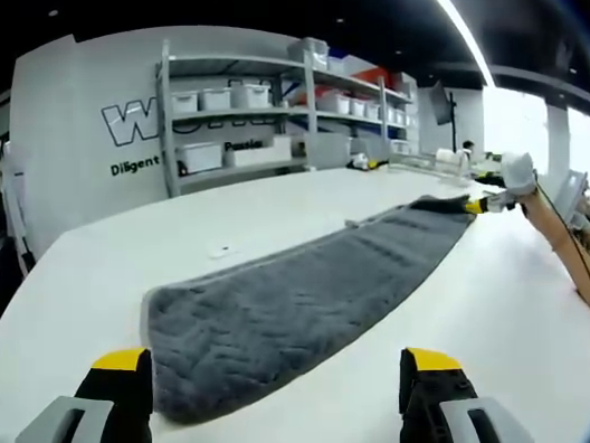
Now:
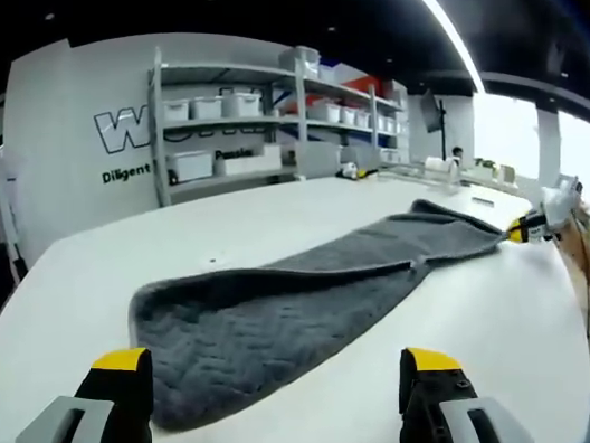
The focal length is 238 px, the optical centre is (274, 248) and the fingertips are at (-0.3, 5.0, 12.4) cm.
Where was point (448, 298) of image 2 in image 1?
[460, 287]
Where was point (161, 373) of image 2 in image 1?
[172, 361]
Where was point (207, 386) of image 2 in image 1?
[221, 375]
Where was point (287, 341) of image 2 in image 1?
[303, 329]
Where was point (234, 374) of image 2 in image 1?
[249, 362]
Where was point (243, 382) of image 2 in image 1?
[258, 371]
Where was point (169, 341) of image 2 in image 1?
[181, 328]
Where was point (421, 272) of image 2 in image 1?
[433, 261]
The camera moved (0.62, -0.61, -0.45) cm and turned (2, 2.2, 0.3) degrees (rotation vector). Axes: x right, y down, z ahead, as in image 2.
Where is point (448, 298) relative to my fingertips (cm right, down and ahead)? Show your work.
Same point in image 1: (460, 287)
Lens distortion: too large to triangulate
Depth ≈ 23.6 cm
Right of the camera ≈ 22.0 cm
Down from the camera ≈ 6.2 cm
From the fingertips = (right, down, depth) - fingertips = (22.0, 6.2, 23.6) - (-0.3, 5.0, 12.4) = (22.3, 1.2, 11.2) cm
Between the fingers? no
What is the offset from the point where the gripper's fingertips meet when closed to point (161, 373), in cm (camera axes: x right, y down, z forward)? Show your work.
Same point in image 1: (172, 361)
Lens distortion: too large to triangulate
Depth ≈ 14.6 cm
Right of the camera ≈ -8.5 cm
Down from the camera ≈ 9.3 cm
From the fingertips = (right, down, depth) - fingertips = (-8.5, 9.3, 14.6) - (-0.3, 5.0, 12.4) = (-8.2, 4.3, 2.2) cm
Between the fingers? no
